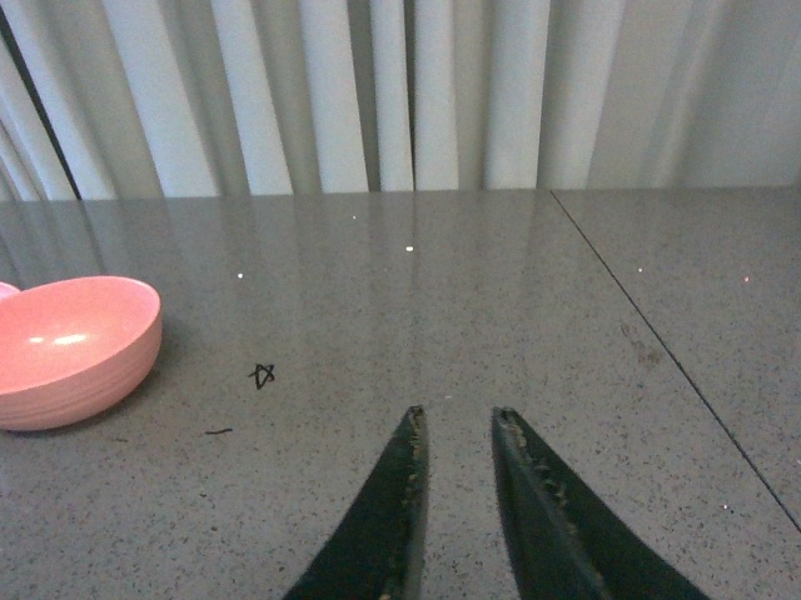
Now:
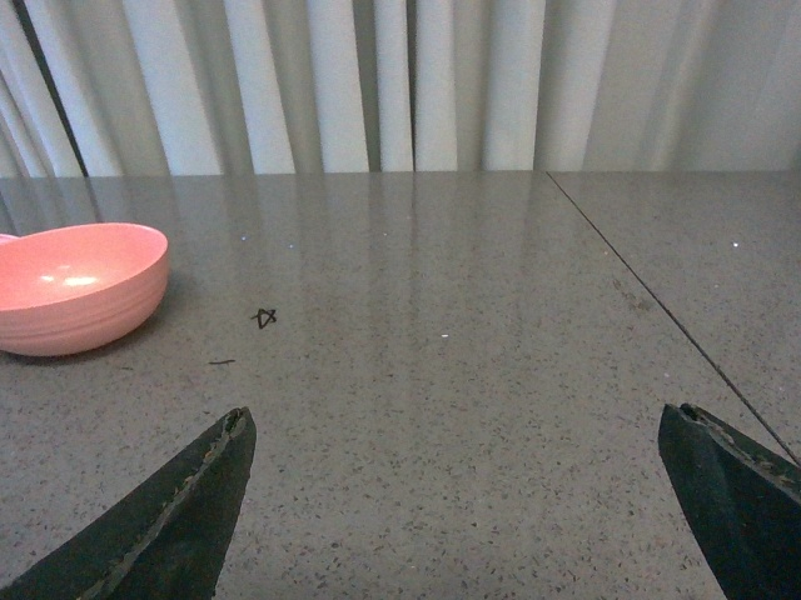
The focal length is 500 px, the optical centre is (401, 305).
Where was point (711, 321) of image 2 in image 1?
[723, 376]
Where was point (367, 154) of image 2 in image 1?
[366, 170]
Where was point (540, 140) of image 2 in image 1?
[543, 155]
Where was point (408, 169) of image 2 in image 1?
[408, 188]
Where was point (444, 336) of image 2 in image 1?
[448, 398]
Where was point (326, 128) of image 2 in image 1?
[323, 146]
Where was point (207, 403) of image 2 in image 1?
[203, 483]
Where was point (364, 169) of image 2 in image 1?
[363, 188]
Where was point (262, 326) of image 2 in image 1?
[260, 386]
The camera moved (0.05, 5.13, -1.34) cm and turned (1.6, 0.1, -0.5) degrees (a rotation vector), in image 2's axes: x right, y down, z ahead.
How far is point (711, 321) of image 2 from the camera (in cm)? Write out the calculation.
Same point in image 1: (723, 376)
Lens distortion: small
With the camera's turn undone = (723, 376) rotated by (-1.6, -0.1, 0.5) degrees = (723, 393)
Shift in y = 393 - 321 = 72 px
Pixels from centre = 393 - 305 = 88 px
Depth = (focal length · move down - pixels from centre · move ahead) / shift = (500 · 5.13 - 88 · (-1.34)) / 72 = (2565 - (-117.92)) / 72 = 2682.92 / 72 = 37.3 cm
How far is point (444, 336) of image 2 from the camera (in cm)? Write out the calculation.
Same point in image 1: (448, 398)
Lens distortion: small
With the camera's turn undone = (448, 398) rotated by (-1.6, -0.1, 0.5) degrees = (447, 413)
Shift in y = 413 - 336 = 77 px
Pixels from centre = 413 - 305 = 108 px
Depth = (focal length · move down - pixels from centre · move ahead) / shift = (500 · 5.13 - 108 · (-1.34)) / 77 = (2565 - (-144.72)) / 77 = 2709.72 / 77 = 35.2 cm
